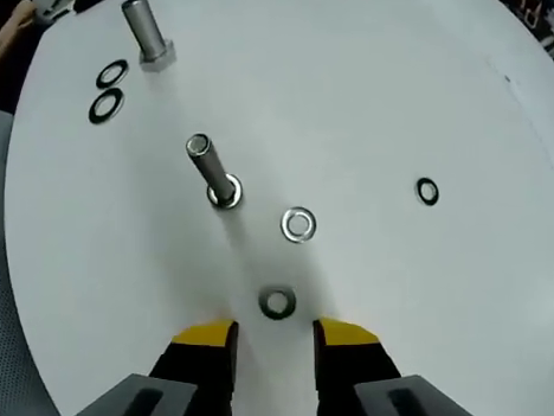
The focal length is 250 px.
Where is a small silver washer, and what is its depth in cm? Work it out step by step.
Location: (296, 212)
Edges: (298, 206), (298, 242)
Span in pixels = 242 - 206 = 36 px
True span ≈ 2.0 cm
Depth = focal length * true span / span in pixels = 250 * 2.0 / 36 = 13.9 cm
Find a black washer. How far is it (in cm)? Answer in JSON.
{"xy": [96, 117], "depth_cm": 16.0}
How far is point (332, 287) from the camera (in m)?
0.128
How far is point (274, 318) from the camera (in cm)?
12.5
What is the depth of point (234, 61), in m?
0.168
